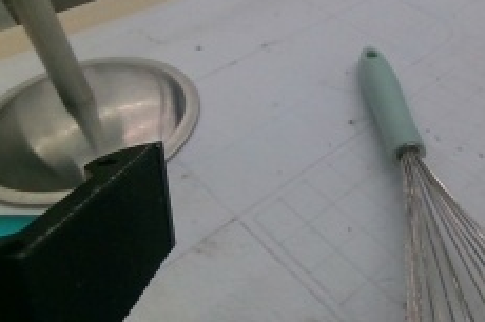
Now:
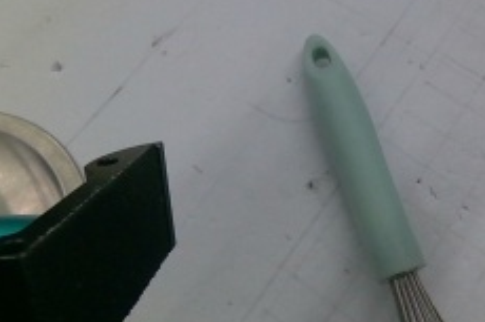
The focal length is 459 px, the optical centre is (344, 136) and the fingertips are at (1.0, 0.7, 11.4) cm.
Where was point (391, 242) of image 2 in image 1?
[402, 130]
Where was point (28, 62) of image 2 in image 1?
[182, 44]
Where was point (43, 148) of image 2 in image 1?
[179, 80]
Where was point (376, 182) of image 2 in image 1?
[398, 106]
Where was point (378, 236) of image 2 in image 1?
[392, 126]
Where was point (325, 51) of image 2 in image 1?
[375, 53]
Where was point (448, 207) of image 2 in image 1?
[447, 147]
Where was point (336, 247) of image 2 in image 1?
[363, 155]
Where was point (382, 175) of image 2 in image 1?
[402, 104]
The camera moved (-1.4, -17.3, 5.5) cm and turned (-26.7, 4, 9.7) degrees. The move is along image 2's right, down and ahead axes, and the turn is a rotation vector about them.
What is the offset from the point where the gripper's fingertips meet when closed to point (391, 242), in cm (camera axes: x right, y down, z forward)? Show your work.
In image 1: (402, 130)
Lens distortion: small
With the camera's turn undone = (402, 130) rotated by (26.7, -4, -9.7) degrees = (353, -109)
Disparity in y = -109 - 242 = -351 px
Pixels from centre = -109 - 136 = -245 px
Depth = (focal length * move down - pixels from centre * move ahead) / disparity = (459 * (-17.3) - (-245) * 5.5) / (-351) = (-7940.7 - (-1347.5)) / (-351) = -6593.2 / (-351) = 18.8 cm
Right of the camera = (x - centre x) * depth / focal length = (391 - 344) * 18.8 / 459 = 1.9 cm
Down from the camera = (y - centre y) * depth / focal length = (242 - 136) * 18.8 / 459 = 4.3 cm
From the fingertips = (right, down, depth) - fingertips = (1.9, 4.3, 18.8) - (1.0, 0.7, 11.4) = (0.9, 3.6, 7.4) cm
If I closed now, would that point be between the fingertips? no
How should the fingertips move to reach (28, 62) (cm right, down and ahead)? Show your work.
In image 1: (182, 44)
Lens distortion: small
With the camera's turn undone = (182, 44) rotated by (26.7, -4, -9.7) degrees = (64, -186)
Disparity in y = -186 - 62 = -248 px
Pixels from centre = -186 - 136 = -322 px
Depth = (focal length * move down - pixels from centre * move ahead) / disparity = (459 * (-17.3) - (-322) * 5.5) / (-248) = (-7940.7 - (-1771)) / (-248) = -6169.7 / (-248) = 24.9 cm
Right of the camera ~ -17.3 cm
Down from the camera ~ -4.1 cm
From the fingertips = (right, down, depth) - fingertips = (-17.3, -4.1, 24.9) - (1.0, 0.7, 11.4) = (-18.3, -4.8, 13.5) cm
If I closed now, would that point be between the fingertips? no
